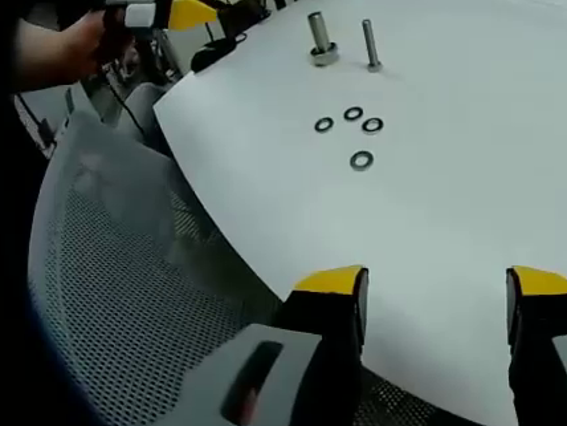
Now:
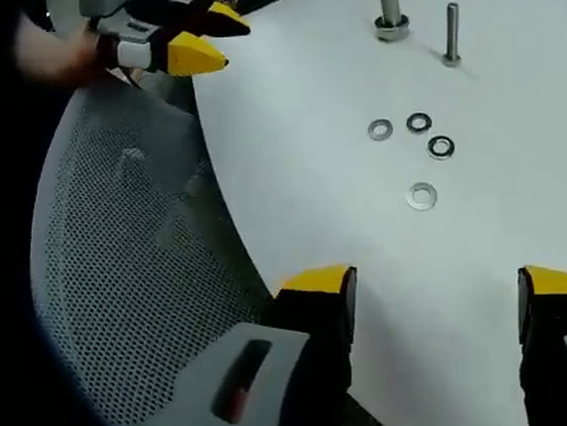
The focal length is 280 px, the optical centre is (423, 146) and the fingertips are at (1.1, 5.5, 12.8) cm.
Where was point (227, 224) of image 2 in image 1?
[217, 238]
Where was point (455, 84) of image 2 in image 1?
[379, 83]
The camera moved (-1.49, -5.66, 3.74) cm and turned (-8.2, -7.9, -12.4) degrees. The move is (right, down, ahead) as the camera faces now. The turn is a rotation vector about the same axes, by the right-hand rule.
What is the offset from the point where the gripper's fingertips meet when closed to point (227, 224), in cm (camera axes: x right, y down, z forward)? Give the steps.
Match in image 1: (217, 238)
Lens distortion: too large to triangulate
Depth ~ 17.4 cm
Right of the camera ~ -15.5 cm
Down from the camera ~ 6.2 cm
From the fingertips = (right, down, depth) - fingertips = (-15.5, 6.2, 17.4) - (1.1, 5.5, 12.8) = (-16.6, 0.7, 4.6) cm
Between the fingers? no
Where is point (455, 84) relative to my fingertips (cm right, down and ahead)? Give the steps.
Match in image 1: (379, 83)
Lens distortion: small
Without the rotation = (379, 83) rotated by (8.2, 7.9, 12.4) degrees = (436, 36)
Parallax in y = 36 - 84 = -48 px
Pixels from centre = 36 - 146 = -110 px
Depth = (focal length * move down - pixels from centre * move ahead) / parallax = (280 * (-5.66) - (-110) * 3.74) / (-48) = (-1584.8 - (-411.4)) / (-48) = -1173.4 / (-48) = 24.4 cm
Right of the camera ~ 2.8 cm
Down from the camera ~ -5.6 cm
From the fingertips = (right, down, depth) - fingertips = (2.8, -5.6, 24.4) - (1.1, 5.5, 12.8) = (1.7, -11.1, 11.6) cm
Between the fingers? no
